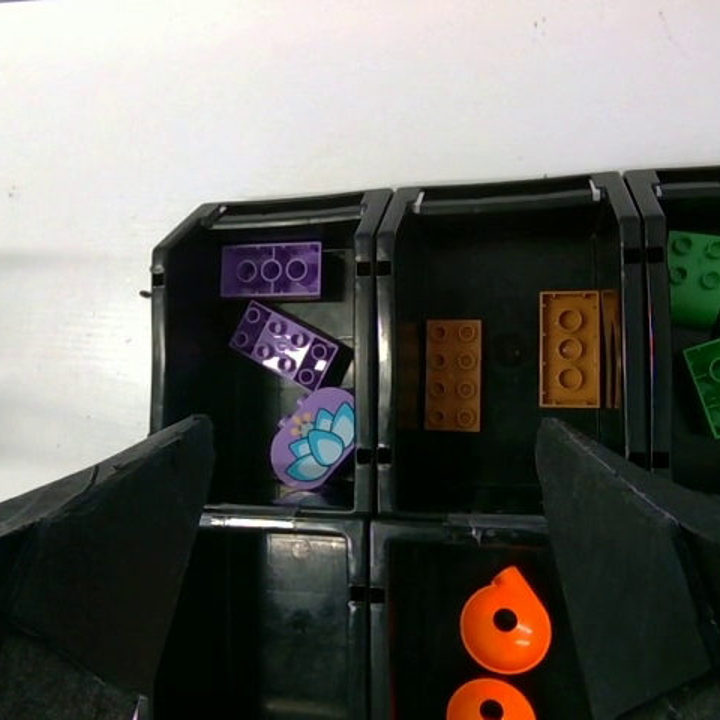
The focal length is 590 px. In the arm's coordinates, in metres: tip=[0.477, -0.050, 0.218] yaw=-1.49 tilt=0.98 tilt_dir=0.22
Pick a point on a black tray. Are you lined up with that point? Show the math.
Black tray: at (501, 195)
Spot straight below the gripper: (457, 418)
Error right in the image ≈ 0.029 m
Error up in the image ≈ 0.119 m
Image right, in the arm's axes = (cos(yaw), sin(yaw)) = (cos(-1.49), sin(-1.49)) = (0.081, -0.997)
Image up, in the arm's axes = (-sin(yaw), cos(yaw)) = (0.997, 0.081)
Move = error right × image right + error up × image up = 0.029 × (0.081, -0.997) + 0.119 × (0.997, 0.081) = (0.121, -0.019) m
Target = tip + move = (0.477, -0.050) + (0.121, -0.019) = (0.598, -0.069) m
Distance to move = √(0.121² + (-0.019)²) = 0.122 m
Lined up (within 0.02 m)? 0.122 ≥ 0.02, so no
